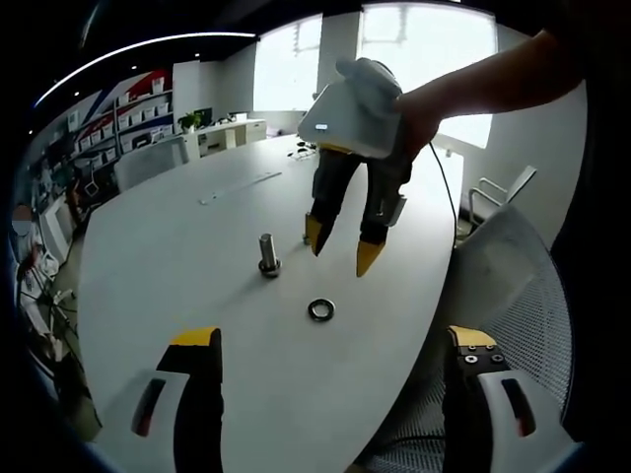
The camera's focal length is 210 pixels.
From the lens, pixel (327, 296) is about 11.3 inches away.
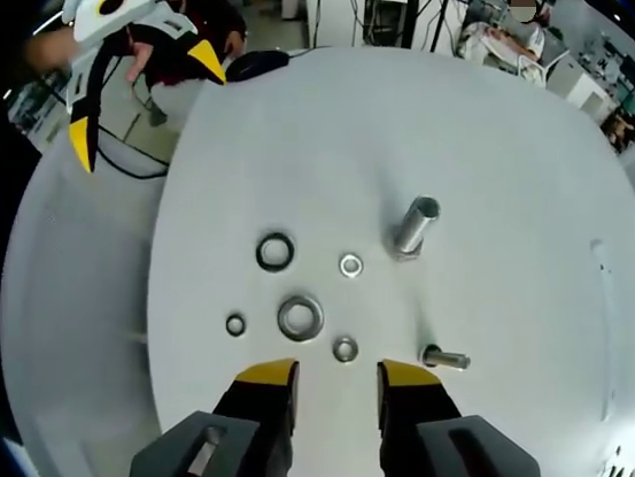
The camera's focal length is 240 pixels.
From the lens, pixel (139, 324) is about 7.5 inches away.
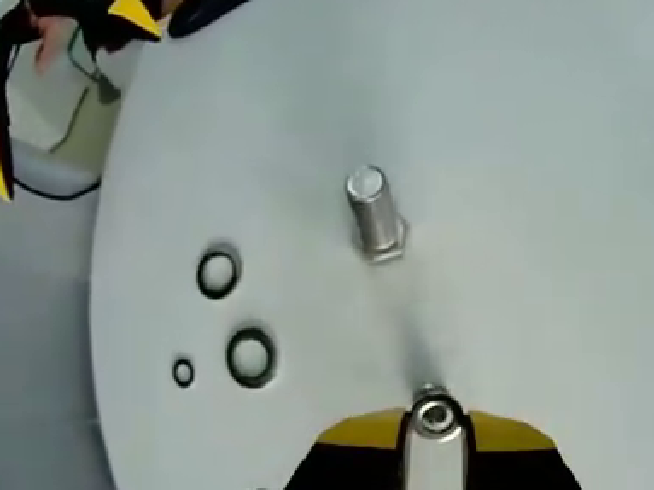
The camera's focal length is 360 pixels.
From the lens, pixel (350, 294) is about 8.1 inches away.
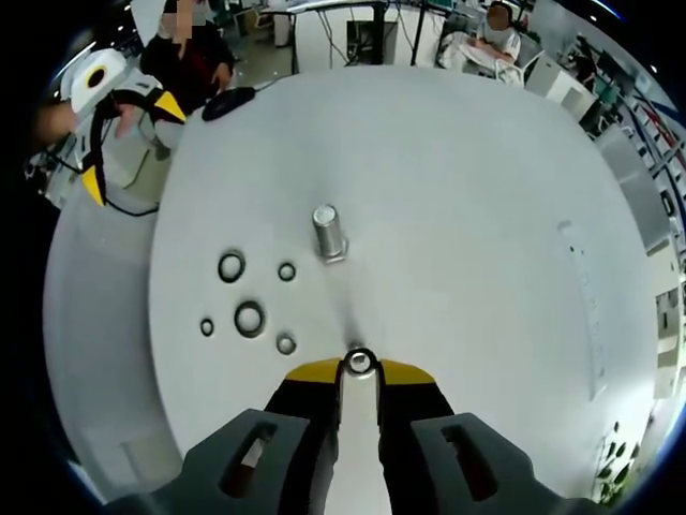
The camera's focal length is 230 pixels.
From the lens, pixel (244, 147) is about 10.6 inches away.
